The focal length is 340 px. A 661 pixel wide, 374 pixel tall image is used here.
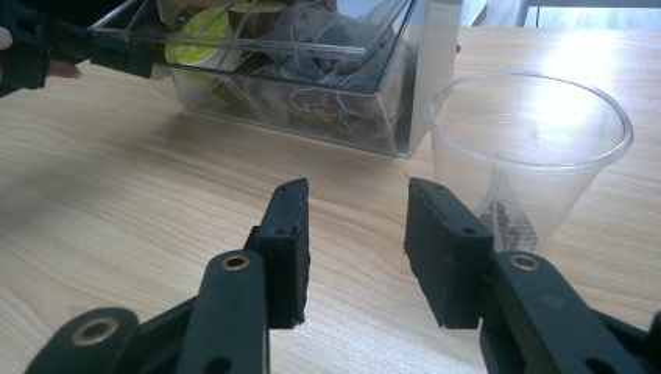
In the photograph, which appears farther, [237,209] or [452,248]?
[237,209]

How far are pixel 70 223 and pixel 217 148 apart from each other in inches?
4.96

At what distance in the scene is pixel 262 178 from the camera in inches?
10.60

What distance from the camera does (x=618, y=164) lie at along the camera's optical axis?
23.2cm

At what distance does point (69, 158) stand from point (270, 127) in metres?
0.20

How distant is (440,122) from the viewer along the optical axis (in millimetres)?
158

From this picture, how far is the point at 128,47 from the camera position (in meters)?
0.25

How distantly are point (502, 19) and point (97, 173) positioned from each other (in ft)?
8.02

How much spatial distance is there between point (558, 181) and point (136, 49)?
0.28 meters

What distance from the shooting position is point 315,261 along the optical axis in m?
0.20

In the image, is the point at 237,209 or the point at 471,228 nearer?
the point at 471,228

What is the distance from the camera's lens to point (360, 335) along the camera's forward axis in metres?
0.17

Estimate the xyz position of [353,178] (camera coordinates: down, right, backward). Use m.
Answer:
(-0.006, 0.017, -0.256)

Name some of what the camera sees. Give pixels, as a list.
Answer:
- clear plastic cup [529,147]

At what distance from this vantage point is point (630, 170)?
8.90 inches

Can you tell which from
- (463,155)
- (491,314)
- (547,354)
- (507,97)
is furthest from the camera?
(507,97)

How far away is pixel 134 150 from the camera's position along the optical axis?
1.070 ft

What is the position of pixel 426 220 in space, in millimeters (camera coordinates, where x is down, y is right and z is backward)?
(9, 25, -89)
